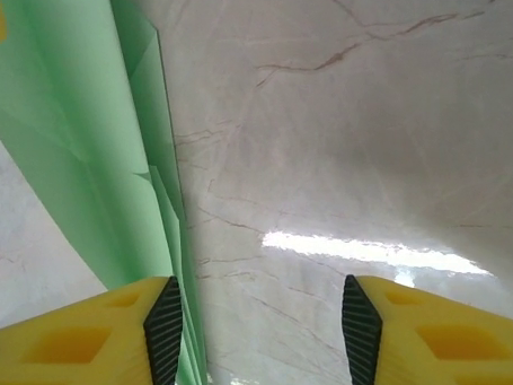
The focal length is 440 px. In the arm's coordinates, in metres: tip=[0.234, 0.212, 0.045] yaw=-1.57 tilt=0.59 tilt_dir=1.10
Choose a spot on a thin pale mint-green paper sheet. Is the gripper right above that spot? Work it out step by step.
Thin pale mint-green paper sheet: at (70, 93)
Where the gripper would land: (327, 233)
Offset right in the picture ≈ -0.098 m
Offset up in the picture ≈ 0.035 m
Picture right, in the arm's axes = (cos(yaw), sin(yaw)) = (cos(-1.57), sin(-1.57)) = (0.001, -1.000)
Picture up, in the arm's axes = (-sin(yaw), cos(yaw)) = (1.000, 0.001)
Move = offset right * picture right + offset up * picture up = -0.098 * (0.001, -1.000) + 0.035 * (1.000, 0.001) = (0.035, 0.098) m
New position = tip + move = (0.234, 0.212) + (0.035, 0.098) = (0.269, 0.310) m
Length of the move = sqrt(0.035^2 + 0.098^2) = 0.104 m
Lined up (within 0.02 m)? 0.104 >= 0.02, so no
